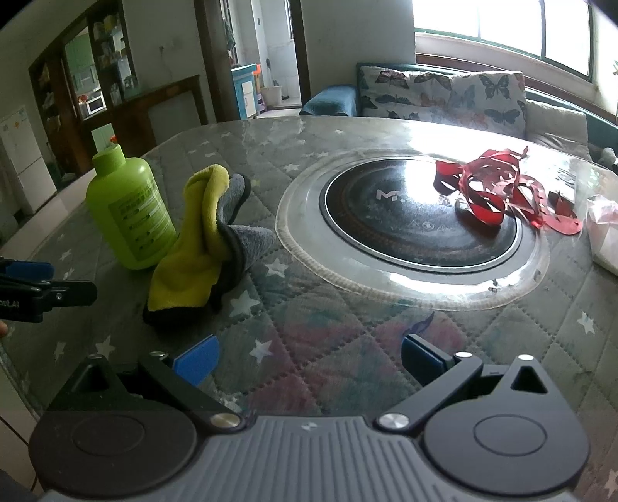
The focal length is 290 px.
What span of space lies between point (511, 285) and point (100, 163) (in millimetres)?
358

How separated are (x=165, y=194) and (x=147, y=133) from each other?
1585mm

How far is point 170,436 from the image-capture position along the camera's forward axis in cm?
4.4

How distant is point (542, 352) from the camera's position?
145mm

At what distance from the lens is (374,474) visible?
3.7 centimetres

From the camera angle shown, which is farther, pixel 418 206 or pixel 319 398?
pixel 418 206

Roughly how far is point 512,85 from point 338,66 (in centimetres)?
119.1

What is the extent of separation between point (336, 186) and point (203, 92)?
7.670 feet

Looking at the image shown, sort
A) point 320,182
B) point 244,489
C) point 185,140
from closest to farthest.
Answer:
point 244,489
point 320,182
point 185,140

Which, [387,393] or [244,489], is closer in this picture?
[244,489]

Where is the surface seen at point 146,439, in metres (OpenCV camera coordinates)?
(-0.031, 0.033, 0.041)

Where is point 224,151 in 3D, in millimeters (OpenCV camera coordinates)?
(-149, -205, 466)

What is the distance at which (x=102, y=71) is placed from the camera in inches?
74.50

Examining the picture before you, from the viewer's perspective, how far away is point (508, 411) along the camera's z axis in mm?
45

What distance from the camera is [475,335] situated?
0.548ft

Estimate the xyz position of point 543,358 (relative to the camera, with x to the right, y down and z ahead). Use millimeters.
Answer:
(162, 64, 141)

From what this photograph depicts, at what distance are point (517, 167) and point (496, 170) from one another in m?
0.046

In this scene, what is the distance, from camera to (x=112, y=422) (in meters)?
0.043

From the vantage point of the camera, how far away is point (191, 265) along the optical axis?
202 mm

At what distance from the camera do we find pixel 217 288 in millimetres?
194

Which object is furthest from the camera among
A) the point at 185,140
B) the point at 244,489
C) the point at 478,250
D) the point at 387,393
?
the point at 185,140

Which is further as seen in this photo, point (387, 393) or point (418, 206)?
point (418, 206)

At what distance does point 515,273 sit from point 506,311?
0.163 feet
